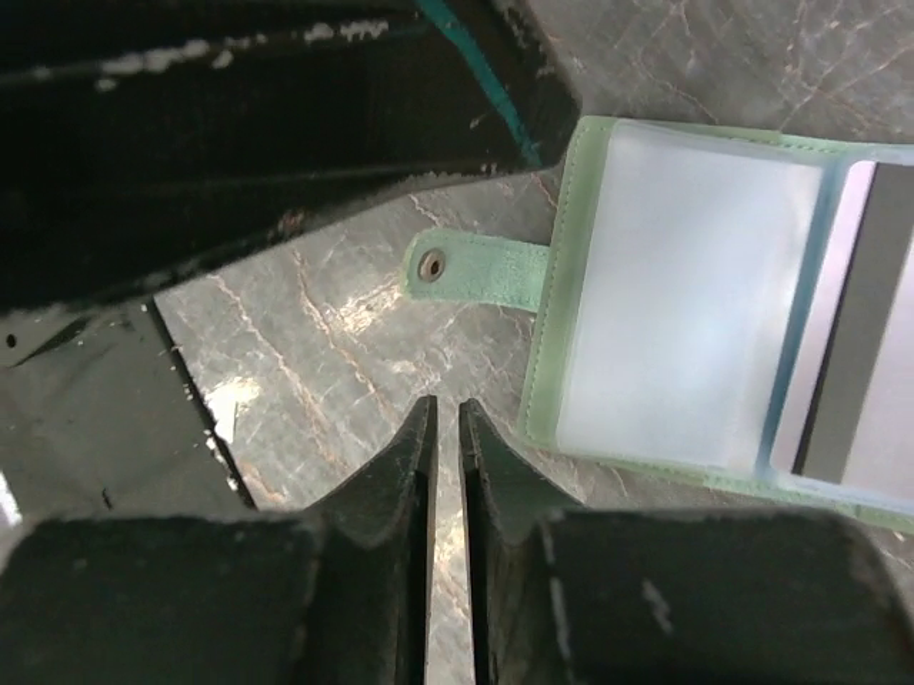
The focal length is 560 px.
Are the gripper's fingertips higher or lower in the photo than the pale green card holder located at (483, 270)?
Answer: Lower.
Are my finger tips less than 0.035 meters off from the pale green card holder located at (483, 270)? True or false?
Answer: False.
